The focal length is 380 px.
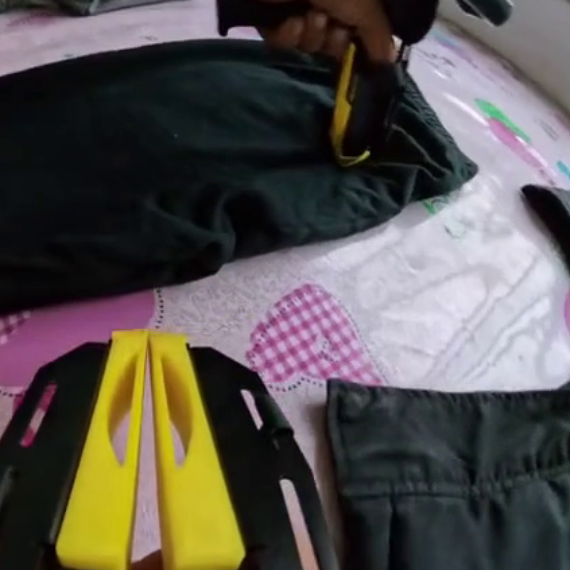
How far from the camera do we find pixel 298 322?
28.4 centimetres

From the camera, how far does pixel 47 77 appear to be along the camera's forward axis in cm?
33.8

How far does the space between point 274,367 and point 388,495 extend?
111 millimetres

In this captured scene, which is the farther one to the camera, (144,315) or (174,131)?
(174,131)

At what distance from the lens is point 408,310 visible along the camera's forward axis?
0.33 meters

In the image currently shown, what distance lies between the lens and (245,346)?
25.8cm

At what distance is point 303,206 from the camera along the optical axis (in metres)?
0.34

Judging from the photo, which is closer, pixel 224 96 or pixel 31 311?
pixel 31 311

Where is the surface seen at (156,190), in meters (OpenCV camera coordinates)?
(-0.102, -0.081, 0.300)

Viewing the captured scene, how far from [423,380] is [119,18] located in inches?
30.87

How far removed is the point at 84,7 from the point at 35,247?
0.66 meters

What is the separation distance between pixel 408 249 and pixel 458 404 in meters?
0.16

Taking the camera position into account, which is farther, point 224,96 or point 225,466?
point 224,96

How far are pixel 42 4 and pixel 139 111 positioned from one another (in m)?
0.62

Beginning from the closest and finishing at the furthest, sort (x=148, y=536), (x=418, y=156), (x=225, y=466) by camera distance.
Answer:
(x=225, y=466) < (x=148, y=536) < (x=418, y=156)

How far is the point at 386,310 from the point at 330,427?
0.404ft

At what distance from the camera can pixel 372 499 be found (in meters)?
0.20

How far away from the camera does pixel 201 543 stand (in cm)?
5.5

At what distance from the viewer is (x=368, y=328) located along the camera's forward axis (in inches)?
11.99

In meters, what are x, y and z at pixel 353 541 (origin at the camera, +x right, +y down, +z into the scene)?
(0.051, 0.144, 0.195)

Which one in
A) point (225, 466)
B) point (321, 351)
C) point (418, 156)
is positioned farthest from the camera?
point (418, 156)

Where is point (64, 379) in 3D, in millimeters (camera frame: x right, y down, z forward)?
(-54, 23, 81)

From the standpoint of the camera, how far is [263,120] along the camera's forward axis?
1.272 feet
